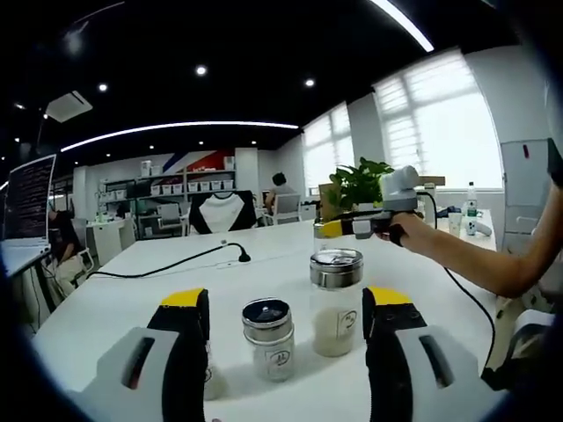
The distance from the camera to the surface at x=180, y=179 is 14.8 ft.
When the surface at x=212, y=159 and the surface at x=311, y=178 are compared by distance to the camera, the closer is the surface at x=311, y=178.
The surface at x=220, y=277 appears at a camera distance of 1.4 ft.
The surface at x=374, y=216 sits 0.9 ft from the camera.
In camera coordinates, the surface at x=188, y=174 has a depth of 15.0 ft.
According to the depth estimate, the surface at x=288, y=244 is 2.3 ft from the camera.
